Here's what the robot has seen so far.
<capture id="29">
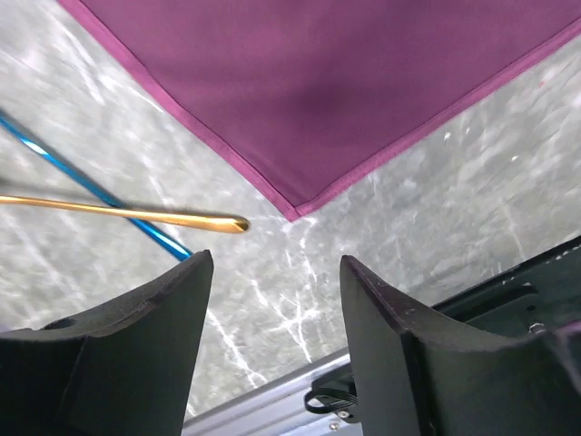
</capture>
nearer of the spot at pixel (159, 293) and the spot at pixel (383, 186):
The spot at pixel (159, 293)
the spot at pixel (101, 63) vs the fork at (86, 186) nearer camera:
The spot at pixel (101, 63)
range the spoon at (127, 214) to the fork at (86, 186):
1.2 inches
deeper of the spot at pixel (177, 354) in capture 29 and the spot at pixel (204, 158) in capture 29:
The spot at pixel (204, 158) in capture 29
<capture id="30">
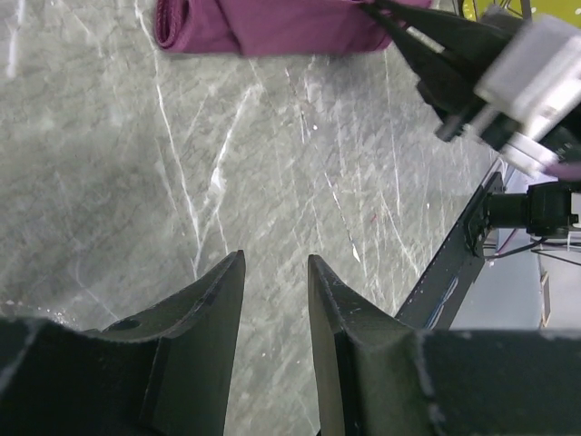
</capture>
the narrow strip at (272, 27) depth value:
10.6 inches
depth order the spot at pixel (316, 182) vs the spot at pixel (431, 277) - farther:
The spot at pixel (431, 277)
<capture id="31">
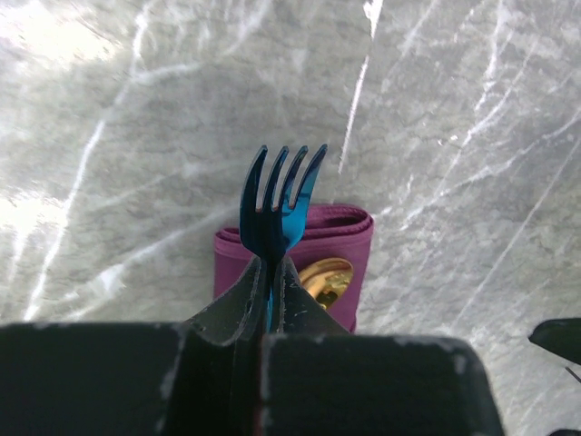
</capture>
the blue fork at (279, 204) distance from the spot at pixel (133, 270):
3.8 inches
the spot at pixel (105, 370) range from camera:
1.2 inches
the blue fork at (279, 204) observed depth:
4.7 inches
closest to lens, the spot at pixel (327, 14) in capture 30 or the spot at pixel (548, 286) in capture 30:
The spot at pixel (327, 14) in capture 30
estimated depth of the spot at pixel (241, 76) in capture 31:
6.5 inches
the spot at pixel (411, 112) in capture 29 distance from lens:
7.6 inches
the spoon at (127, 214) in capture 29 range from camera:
8.8 inches
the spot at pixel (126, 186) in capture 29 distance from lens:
8.6 inches
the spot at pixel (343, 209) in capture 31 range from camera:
8.0 inches
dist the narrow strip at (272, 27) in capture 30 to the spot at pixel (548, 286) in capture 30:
45.6 inches
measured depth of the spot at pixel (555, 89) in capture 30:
6.2 inches
